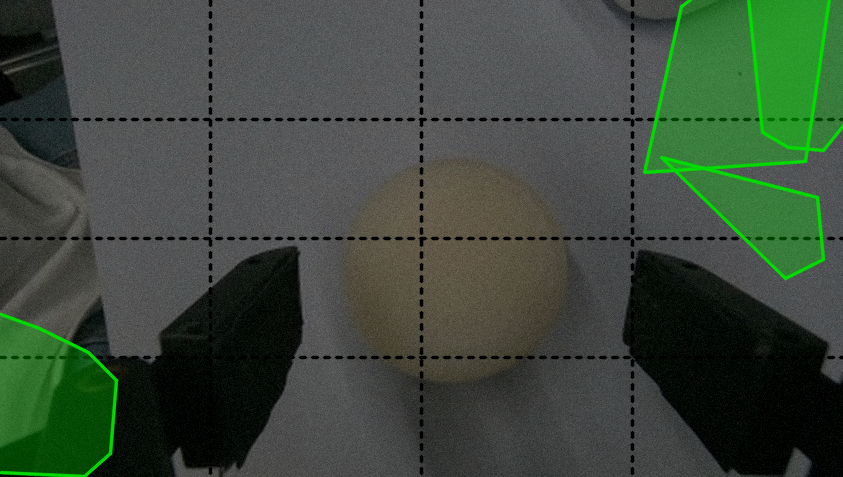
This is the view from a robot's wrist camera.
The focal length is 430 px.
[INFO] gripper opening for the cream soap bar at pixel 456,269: 0.062 m
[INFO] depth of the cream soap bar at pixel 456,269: 0.114 m
